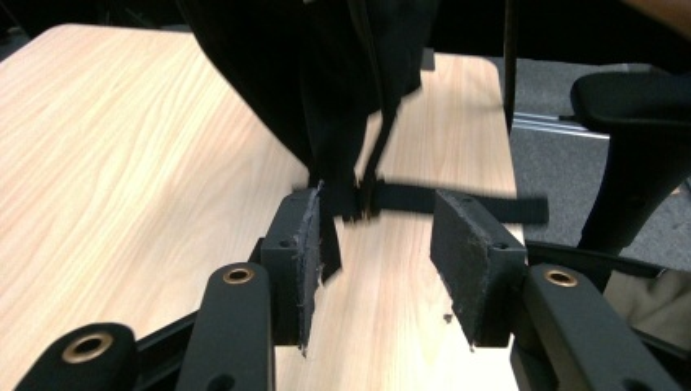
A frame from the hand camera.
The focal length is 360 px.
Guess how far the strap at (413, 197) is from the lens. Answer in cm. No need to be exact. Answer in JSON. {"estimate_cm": 15}
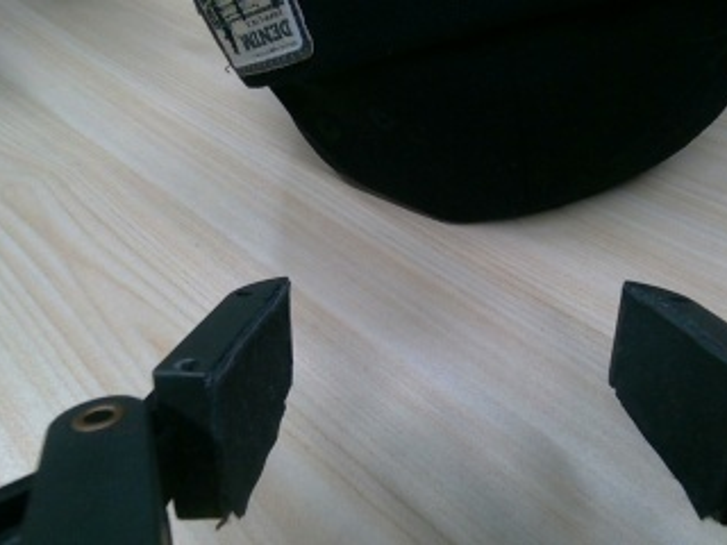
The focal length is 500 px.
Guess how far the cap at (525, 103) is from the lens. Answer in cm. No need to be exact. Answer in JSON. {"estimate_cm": 13}
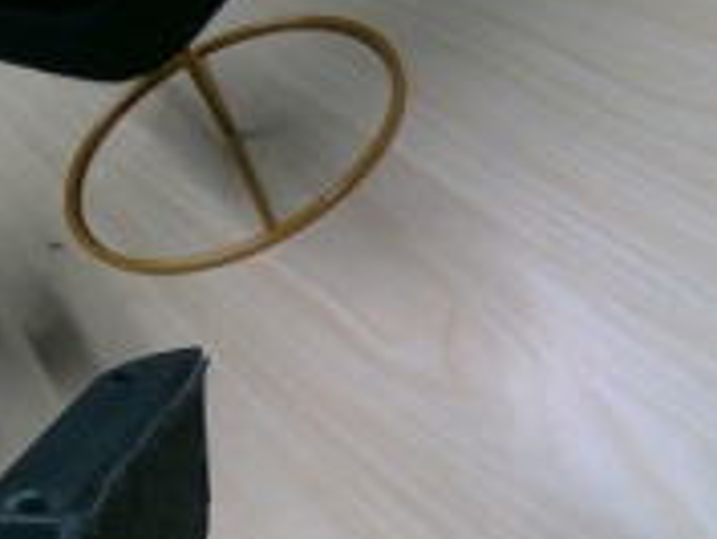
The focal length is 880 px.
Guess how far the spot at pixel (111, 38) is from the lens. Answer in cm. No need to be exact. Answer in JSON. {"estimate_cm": 25}
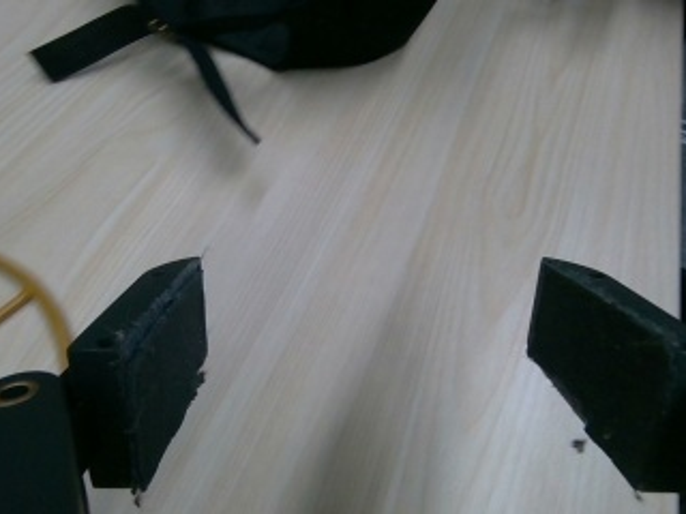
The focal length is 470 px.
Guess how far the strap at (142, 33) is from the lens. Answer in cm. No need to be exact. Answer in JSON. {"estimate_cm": 25}
